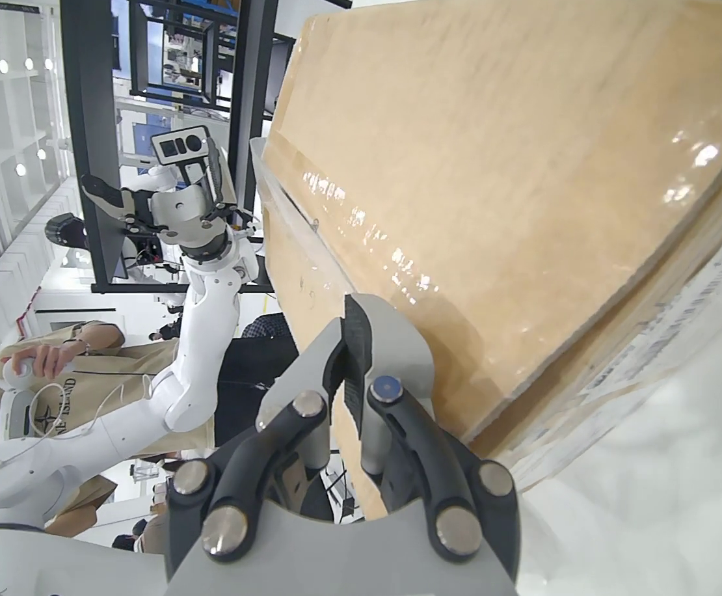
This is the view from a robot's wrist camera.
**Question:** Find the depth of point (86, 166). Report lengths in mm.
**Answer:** 585 mm

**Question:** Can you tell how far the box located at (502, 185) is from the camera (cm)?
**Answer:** 9.8 cm

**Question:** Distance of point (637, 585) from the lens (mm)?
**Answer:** 189 mm

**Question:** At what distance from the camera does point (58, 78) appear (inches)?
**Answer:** 141.9 in

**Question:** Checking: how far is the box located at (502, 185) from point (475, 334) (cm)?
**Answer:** 4.8 cm

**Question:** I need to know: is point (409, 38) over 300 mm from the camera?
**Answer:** No

